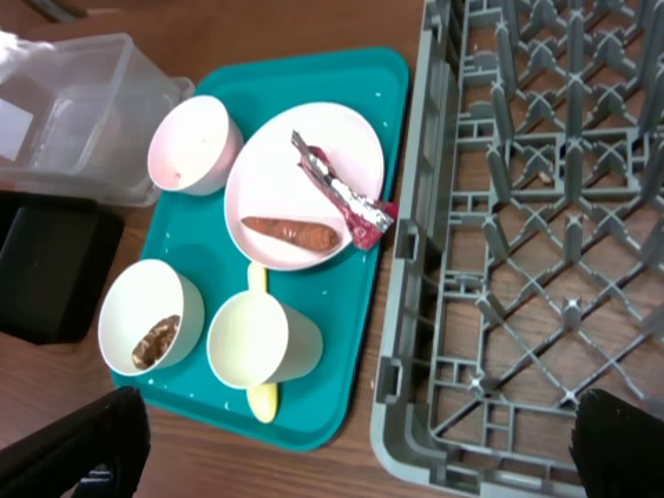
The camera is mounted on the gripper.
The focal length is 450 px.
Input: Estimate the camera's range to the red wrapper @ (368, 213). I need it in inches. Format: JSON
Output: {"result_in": 15.7}
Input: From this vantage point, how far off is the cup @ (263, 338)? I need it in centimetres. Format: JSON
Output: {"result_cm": 37.0}
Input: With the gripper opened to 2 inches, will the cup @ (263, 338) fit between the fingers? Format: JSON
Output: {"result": false}
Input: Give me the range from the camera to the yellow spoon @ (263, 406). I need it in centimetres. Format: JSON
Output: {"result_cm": 41.7}
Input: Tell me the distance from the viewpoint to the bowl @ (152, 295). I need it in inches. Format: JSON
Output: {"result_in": 19.7}
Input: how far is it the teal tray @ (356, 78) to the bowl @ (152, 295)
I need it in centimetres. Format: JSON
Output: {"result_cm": 33.3}
